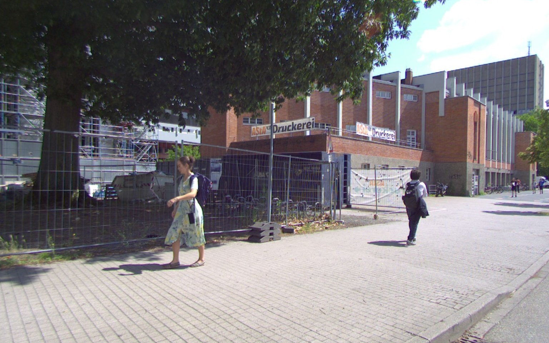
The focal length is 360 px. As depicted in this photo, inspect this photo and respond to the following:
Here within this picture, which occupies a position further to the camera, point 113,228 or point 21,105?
point 21,105

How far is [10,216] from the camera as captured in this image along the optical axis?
9873 millimetres

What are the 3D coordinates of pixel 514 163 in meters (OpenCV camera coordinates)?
(37.32, -1.18, 56.38)

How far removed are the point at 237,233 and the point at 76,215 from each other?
528cm

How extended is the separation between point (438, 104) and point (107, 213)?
1292 inches

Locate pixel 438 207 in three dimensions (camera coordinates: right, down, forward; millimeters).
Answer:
(8449, 1795, 18513)

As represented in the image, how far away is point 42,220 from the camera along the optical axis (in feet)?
31.7

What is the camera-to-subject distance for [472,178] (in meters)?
33.8

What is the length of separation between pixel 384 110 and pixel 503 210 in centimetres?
1791

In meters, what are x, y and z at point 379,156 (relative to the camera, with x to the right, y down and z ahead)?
(7.83, -1.08, 26.85)

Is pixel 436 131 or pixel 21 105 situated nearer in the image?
pixel 21 105

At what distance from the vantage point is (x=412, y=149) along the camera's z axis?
31069 millimetres

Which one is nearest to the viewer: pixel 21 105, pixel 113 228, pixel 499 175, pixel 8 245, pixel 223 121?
pixel 8 245

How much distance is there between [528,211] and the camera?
17.6 metres

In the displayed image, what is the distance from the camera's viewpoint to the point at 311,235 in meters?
8.74

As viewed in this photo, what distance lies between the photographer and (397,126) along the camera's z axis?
35036mm

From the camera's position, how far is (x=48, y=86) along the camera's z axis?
10776 millimetres

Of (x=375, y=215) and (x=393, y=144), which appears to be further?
(x=393, y=144)

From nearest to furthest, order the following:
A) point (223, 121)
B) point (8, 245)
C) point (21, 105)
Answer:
1. point (8, 245)
2. point (21, 105)
3. point (223, 121)

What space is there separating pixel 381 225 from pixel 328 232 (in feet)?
9.54

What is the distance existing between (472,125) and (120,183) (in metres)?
30.8

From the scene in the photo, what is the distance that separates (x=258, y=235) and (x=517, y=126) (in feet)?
211

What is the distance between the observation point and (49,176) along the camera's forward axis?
11.9m
